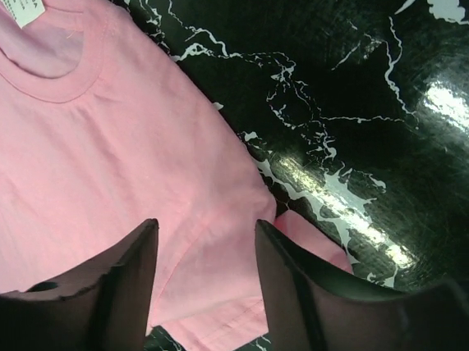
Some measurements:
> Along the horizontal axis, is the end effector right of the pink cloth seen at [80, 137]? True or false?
true
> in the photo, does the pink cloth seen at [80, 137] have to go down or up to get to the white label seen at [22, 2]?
up
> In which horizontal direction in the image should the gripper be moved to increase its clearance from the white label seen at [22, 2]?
right
